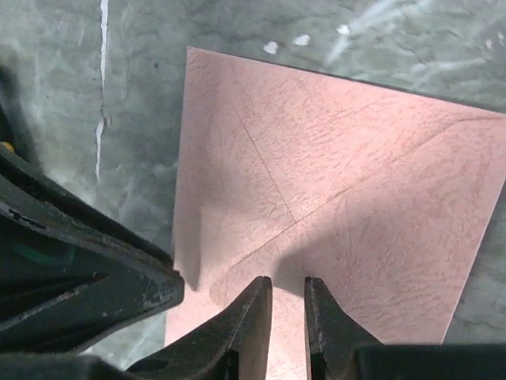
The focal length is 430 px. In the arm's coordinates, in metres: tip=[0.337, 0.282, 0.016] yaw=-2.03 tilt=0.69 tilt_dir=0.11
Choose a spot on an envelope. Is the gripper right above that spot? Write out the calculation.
Envelope: pixel (341, 177)
Spot straight below the gripper: (295, 280)
Error right in the image ≈ 0.017 m
Error up in the image ≈ 0.038 m
Image right, in the arm's axes = (cos(yaw), sin(yaw)) = (cos(-2.03), sin(-2.03)) = (-0.443, -0.896)
Image up, in the arm's axes = (-sin(yaw), cos(yaw)) = (0.896, -0.443)
Move = error right · image right + error up · image up = 0.017 · (-0.443, -0.896) + 0.038 · (0.896, -0.443) = (0.027, -0.032) m
Goal = tip + move = (0.337, 0.282) + (0.027, -0.032) = (0.364, 0.250) m
Length of the move = √(0.027² + (-0.032)²) = 0.042 m
Lined up (within 0.02 m)? 0.042 ≥ 0.02, so no
